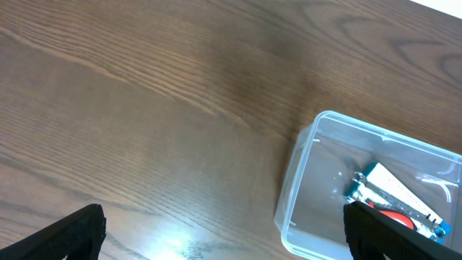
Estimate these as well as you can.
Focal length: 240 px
The Euclidean distance from the gripper fingertips to the box at (342,143) is 14.0 inches.
